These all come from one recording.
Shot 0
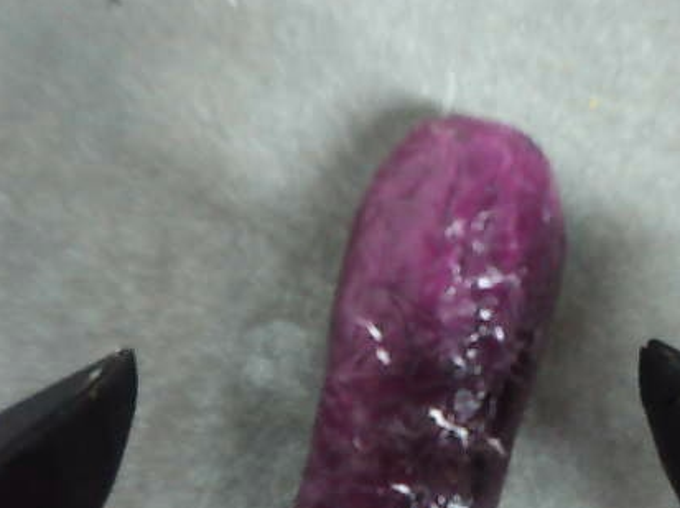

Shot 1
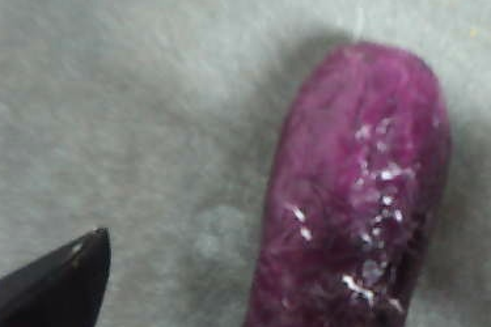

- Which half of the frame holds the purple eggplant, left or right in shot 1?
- right
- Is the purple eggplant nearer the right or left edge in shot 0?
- right
